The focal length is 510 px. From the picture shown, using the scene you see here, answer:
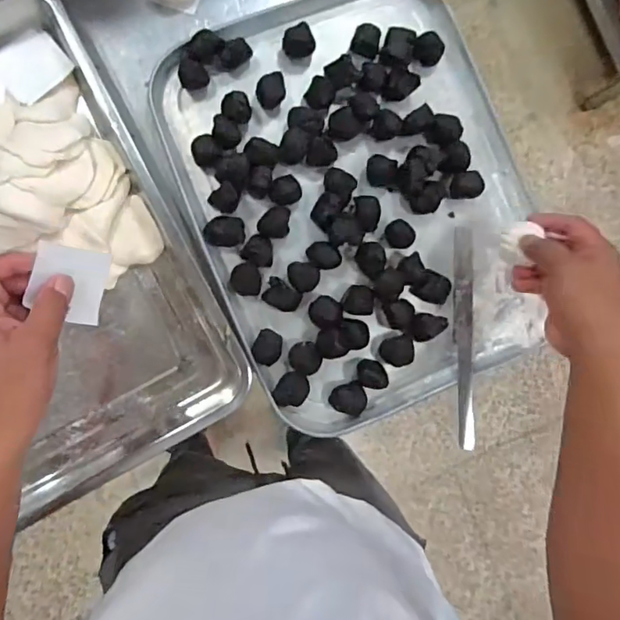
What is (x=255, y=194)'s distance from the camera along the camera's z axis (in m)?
0.545

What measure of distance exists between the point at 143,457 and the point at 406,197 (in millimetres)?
385

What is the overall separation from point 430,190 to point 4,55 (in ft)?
1.597

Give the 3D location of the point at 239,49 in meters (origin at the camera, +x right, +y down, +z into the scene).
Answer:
(-0.077, -0.284, 0.531)

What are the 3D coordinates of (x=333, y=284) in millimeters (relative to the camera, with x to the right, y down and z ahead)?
(24, -29, 562)

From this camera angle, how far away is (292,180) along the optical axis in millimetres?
547

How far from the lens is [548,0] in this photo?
1529 millimetres

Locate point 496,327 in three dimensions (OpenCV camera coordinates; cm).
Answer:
(20.2, 1.7, 59.1)

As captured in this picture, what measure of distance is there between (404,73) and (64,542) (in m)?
1.366

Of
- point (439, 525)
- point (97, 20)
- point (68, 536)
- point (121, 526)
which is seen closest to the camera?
point (97, 20)

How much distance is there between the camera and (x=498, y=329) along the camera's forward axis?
1.939ft

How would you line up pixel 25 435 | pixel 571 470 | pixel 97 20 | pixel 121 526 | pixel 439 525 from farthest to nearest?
pixel 439 525 → pixel 121 526 → pixel 97 20 → pixel 571 470 → pixel 25 435

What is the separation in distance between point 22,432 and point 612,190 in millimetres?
1709

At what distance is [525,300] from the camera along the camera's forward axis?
59.8 centimetres

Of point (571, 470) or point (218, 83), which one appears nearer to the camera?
point (571, 470)

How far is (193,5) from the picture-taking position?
0.543 m

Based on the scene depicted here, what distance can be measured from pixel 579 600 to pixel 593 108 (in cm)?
156.8

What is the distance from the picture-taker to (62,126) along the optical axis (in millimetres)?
505

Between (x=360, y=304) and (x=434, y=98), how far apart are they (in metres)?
0.258

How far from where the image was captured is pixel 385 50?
55.8 cm

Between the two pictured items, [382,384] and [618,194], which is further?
[618,194]

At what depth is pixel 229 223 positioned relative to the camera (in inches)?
21.22

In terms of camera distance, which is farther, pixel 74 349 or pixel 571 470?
pixel 74 349
